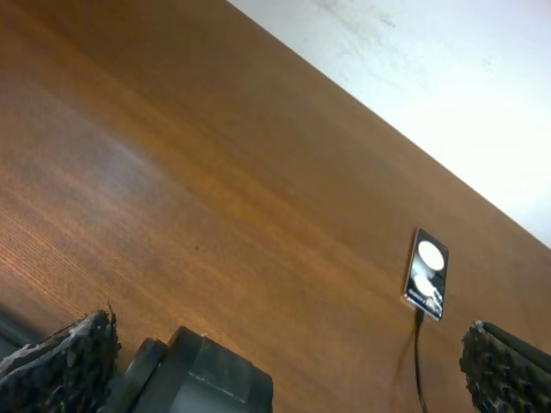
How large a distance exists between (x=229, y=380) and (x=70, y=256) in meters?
0.24

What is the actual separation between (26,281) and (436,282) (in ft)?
1.81

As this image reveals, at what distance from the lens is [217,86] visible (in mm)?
636

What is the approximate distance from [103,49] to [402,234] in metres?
0.55

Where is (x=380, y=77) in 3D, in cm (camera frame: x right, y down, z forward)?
(23.1, -28.3, 80.3)

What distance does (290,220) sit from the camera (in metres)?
0.53

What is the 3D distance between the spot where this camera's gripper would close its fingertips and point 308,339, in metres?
0.36

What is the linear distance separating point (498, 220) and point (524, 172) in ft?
0.40

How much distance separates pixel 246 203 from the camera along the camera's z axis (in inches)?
20.22

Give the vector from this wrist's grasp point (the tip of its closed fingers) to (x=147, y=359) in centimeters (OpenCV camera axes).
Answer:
(-7.5, 5.0, 11.4)

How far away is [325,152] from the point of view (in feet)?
2.20

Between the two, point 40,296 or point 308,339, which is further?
point 308,339

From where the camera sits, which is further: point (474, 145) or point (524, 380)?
point (474, 145)

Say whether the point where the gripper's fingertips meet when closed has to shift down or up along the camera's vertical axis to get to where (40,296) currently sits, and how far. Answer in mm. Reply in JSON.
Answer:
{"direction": "down", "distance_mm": 46}

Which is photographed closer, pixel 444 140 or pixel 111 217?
pixel 111 217

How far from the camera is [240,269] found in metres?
0.45

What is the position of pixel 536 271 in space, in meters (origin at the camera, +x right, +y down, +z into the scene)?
(0.575, 0.143, 0.781)

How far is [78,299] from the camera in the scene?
0.35 meters

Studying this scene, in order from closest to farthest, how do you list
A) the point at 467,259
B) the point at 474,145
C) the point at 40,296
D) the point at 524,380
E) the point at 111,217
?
the point at 524,380, the point at 40,296, the point at 111,217, the point at 467,259, the point at 474,145

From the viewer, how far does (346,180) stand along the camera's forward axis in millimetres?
648

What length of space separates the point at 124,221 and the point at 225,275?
12.6 cm

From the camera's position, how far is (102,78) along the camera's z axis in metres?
0.53

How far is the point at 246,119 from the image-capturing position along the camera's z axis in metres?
0.62

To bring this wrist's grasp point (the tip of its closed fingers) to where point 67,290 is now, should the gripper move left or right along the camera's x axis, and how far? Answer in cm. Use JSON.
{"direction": "left", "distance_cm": 19.6}

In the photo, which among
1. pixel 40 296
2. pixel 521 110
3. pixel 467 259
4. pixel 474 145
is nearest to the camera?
pixel 40 296

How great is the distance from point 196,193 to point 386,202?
13.90 inches

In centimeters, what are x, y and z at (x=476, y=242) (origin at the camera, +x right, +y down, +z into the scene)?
(41.1, 7.4, 73.3)
